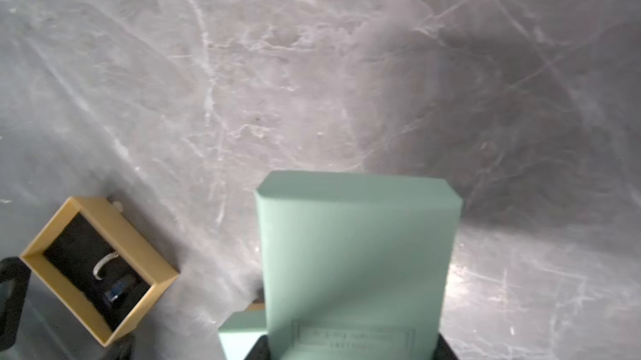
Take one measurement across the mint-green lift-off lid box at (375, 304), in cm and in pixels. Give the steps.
Actual span ≈ 4.8 cm
Opposite edges: (265, 298), (440, 309)
Apparent span = √((440 - 265)² + (309 - 298)²) = 175 px
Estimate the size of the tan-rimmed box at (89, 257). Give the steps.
Actual span ≈ 8.8 cm
Opposite edges: (51, 218), (145, 313)
Apparent span = √((145 - 51)² + (313 - 218)²) = 134 px
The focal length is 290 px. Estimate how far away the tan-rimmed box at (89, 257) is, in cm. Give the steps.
Distance from the camera = focal length · actual span / apparent span = 290 · 8.8 / 134 = 19.0 cm
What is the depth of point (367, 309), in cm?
7.8
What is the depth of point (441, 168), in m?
0.136
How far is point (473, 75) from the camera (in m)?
0.124
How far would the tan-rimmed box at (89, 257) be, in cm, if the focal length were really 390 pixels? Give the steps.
Distance from the camera = focal length · actual span / apparent span = 390 · 8.8 / 134 = 25.6 cm
